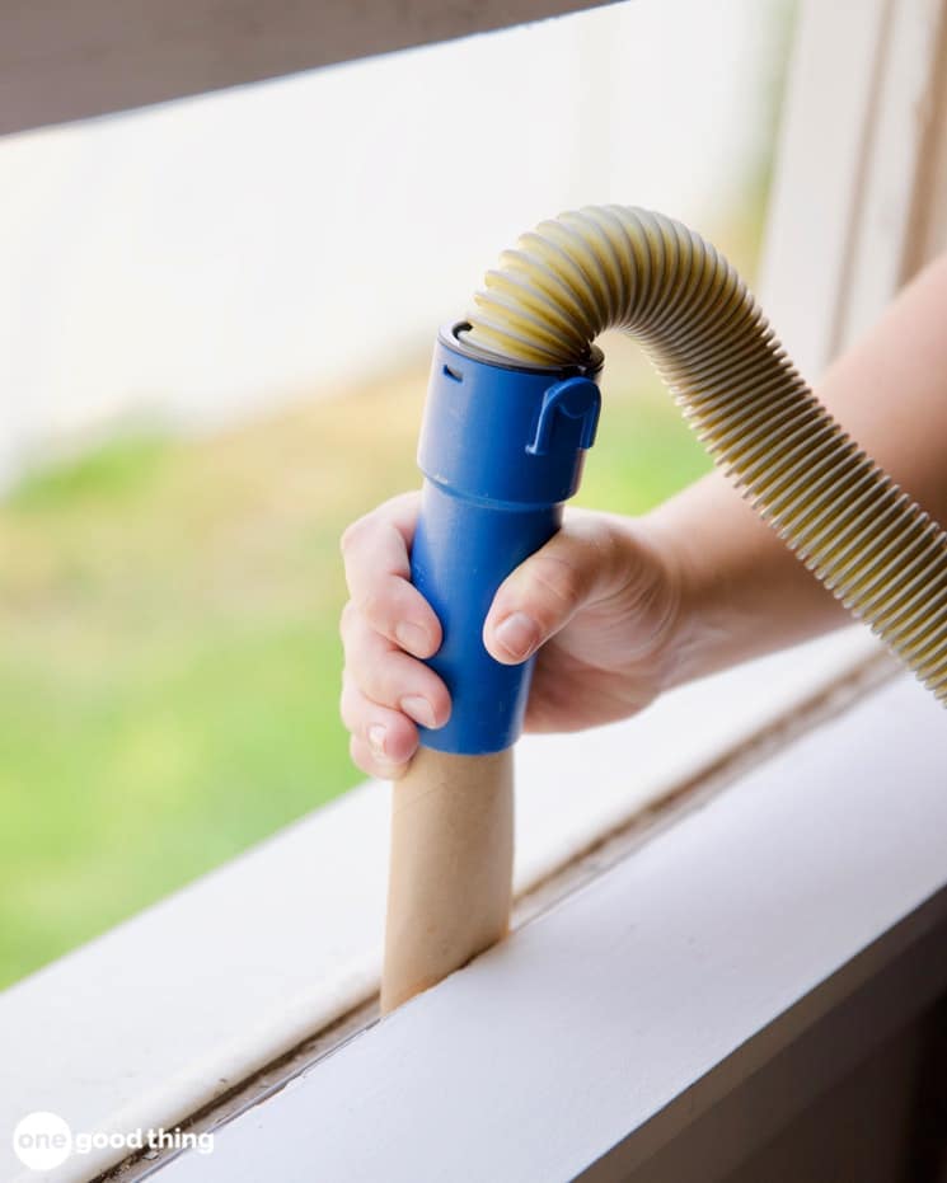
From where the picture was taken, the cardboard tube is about 646 mm away.
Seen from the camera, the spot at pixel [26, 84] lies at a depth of 500 mm.
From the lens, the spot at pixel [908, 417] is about 746 mm away.
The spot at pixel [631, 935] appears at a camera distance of 678 mm.
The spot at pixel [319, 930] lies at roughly 756 mm from the camera.
